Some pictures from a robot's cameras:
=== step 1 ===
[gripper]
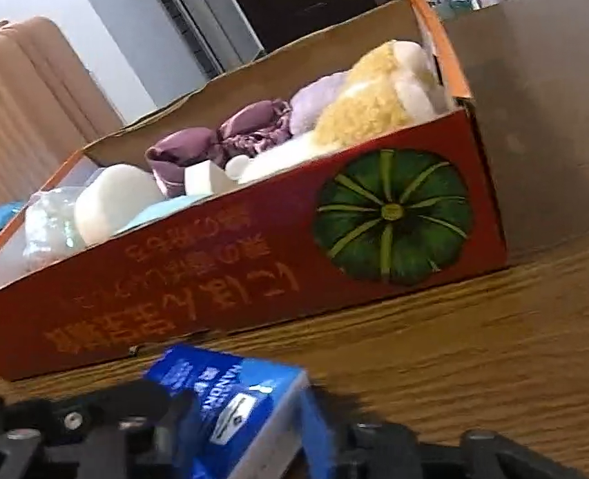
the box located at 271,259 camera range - 19.4 centimeters.
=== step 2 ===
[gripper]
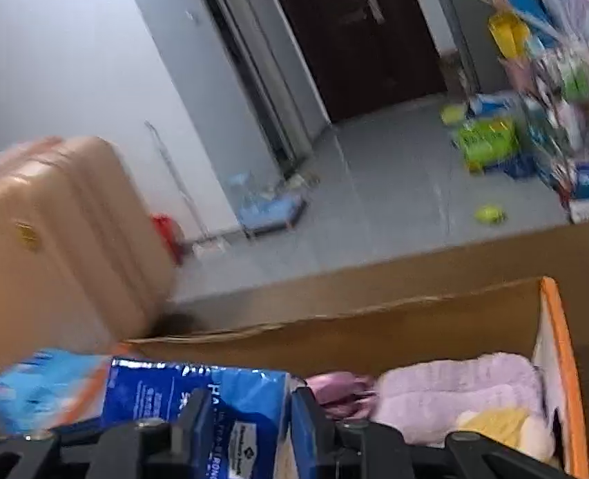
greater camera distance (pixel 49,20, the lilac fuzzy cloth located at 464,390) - Pixel 49,20.
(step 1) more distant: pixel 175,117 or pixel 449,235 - Pixel 175,117.
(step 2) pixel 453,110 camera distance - 308.7 centimeters.
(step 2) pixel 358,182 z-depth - 314.7 centimeters.
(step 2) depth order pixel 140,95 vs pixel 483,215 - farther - Pixel 140,95.
